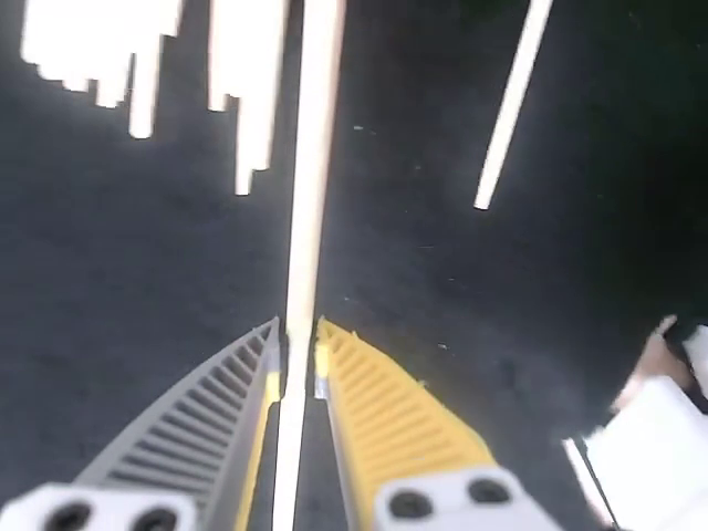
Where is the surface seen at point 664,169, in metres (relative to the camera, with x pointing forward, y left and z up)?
(0.172, -0.110, 0.030)

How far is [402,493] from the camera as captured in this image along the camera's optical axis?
7.4 centimetres

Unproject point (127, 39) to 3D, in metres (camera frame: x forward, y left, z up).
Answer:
(0.175, 0.074, 0.076)

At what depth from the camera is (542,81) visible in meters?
0.167

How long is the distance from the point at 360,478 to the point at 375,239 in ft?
0.387

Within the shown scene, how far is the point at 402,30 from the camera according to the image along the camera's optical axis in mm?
167

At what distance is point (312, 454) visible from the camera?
234 millimetres

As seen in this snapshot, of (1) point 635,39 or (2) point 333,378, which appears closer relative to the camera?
(2) point 333,378

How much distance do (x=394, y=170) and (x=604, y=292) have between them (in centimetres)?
9.1

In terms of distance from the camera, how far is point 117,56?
17.8 centimetres

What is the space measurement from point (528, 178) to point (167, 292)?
0.491 feet

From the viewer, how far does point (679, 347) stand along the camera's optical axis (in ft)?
0.633

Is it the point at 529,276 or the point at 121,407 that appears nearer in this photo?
the point at 529,276

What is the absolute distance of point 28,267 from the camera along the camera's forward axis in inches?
8.50

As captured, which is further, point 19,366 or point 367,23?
point 19,366

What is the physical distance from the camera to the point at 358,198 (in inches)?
7.44

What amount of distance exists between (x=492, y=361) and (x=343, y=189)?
9.3 cm

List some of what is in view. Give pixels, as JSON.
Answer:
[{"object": "held chopstick", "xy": [311, 166]}]
